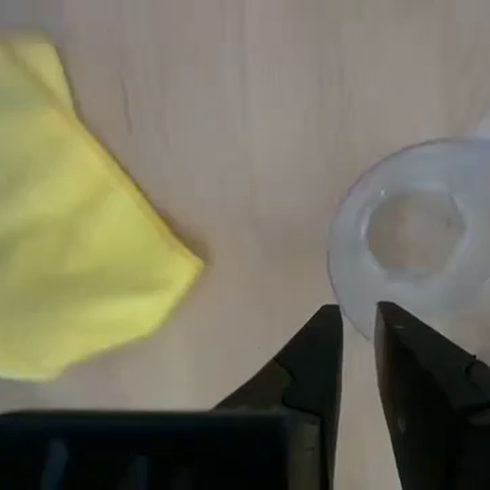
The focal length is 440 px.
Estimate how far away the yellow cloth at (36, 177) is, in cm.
22.7
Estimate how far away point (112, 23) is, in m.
0.22
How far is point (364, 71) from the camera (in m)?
0.22
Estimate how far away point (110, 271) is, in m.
0.22
